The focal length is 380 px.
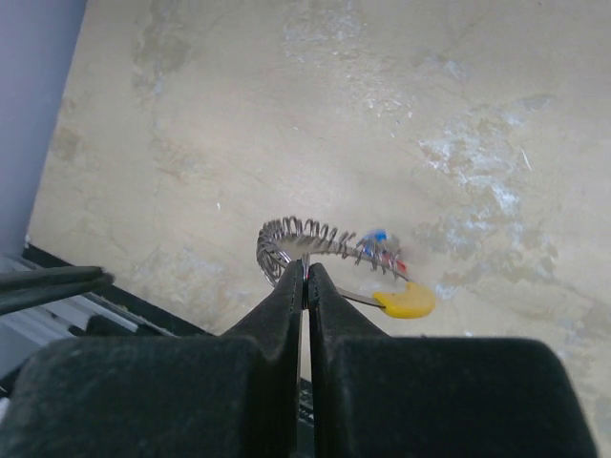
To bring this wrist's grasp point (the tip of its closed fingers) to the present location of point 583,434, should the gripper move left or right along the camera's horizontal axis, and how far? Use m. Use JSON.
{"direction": "right", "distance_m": 0.023}

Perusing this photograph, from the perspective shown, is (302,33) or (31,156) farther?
(31,156)

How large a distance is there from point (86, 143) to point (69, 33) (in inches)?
6.56

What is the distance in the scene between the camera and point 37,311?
515 mm

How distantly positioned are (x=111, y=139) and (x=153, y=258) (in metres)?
0.17

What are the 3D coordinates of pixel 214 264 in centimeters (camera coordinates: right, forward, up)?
(-11.3, 43.5, -3.6)

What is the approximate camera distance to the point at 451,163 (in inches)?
14.04

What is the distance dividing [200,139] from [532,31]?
35.7cm

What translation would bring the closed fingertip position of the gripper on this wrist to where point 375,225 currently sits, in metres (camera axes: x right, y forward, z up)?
(0.065, 0.228, 0.024)

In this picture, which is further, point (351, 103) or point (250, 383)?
point (351, 103)

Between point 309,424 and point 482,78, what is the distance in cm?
38.5

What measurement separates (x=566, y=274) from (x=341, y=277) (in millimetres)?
203

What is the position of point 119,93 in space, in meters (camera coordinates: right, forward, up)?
(-0.250, 0.483, 0.183)

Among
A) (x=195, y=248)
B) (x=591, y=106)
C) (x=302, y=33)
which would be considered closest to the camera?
(x=591, y=106)

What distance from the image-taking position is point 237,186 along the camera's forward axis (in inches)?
16.83

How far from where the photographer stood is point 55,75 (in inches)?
20.62

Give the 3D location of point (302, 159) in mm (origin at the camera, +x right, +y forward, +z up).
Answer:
(-11, 403, 80)

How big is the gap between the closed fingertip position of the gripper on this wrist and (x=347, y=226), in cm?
24.2

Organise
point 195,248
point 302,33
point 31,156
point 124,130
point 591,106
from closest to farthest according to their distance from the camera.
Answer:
point 591,106, point 302,33, point 195,248, point 124,130, point 31,156

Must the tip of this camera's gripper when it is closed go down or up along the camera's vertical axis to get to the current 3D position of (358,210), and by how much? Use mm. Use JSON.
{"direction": "up", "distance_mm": 40}

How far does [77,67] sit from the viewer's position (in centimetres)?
50.7

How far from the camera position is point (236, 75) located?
430 millimetres

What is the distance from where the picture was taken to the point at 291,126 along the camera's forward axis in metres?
0.41

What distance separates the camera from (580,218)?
32.3cm

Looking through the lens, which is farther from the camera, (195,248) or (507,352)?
(195,248)

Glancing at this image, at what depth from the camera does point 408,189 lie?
0.37 metres

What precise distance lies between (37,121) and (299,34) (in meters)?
0.40
